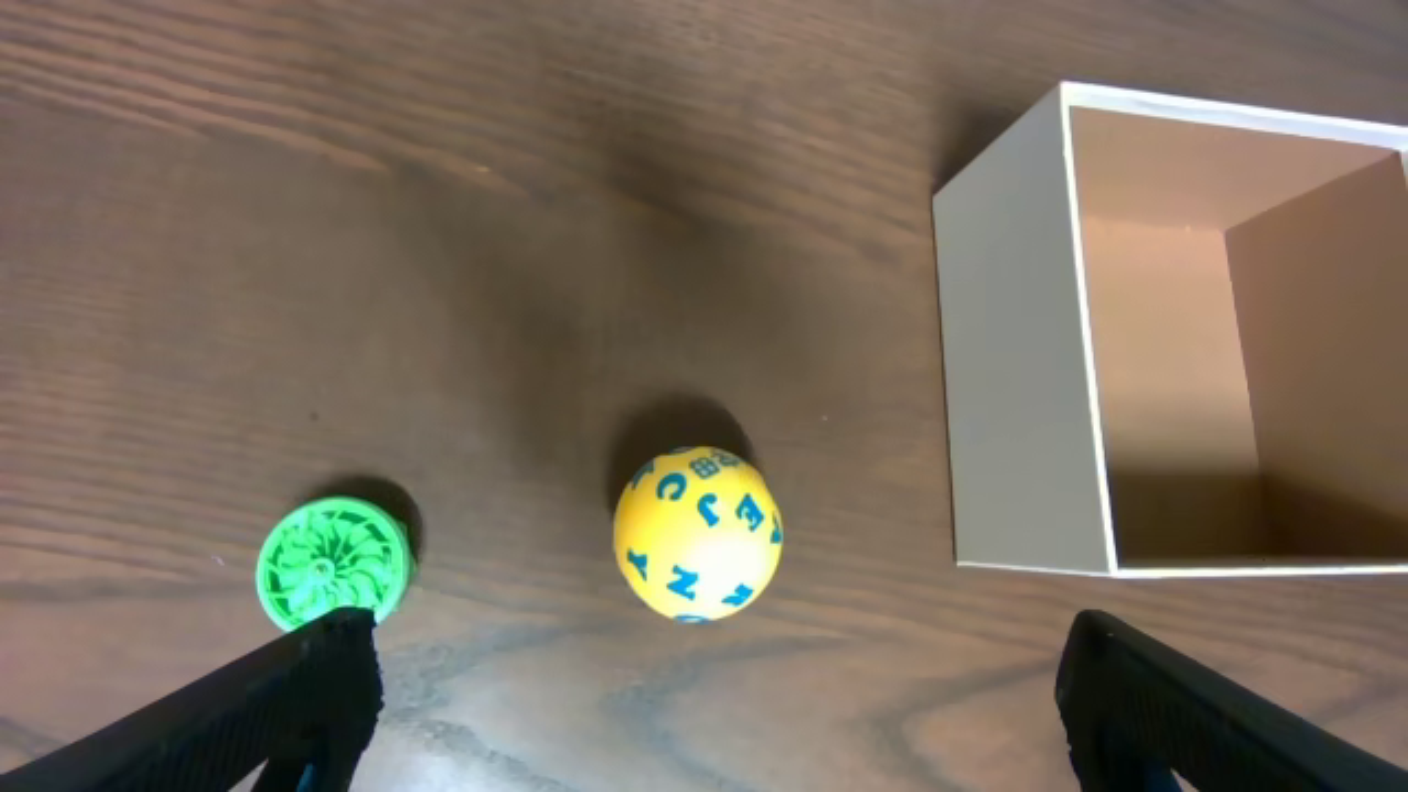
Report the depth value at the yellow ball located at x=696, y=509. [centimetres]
Looks like 25.3 centimetres.
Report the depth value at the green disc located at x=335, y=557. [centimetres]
Looks like 25.9 centimetres.
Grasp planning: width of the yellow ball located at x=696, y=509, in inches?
Close to 2.4 inches.
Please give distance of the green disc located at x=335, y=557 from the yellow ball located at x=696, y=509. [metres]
That's roughly 0.133 metres.
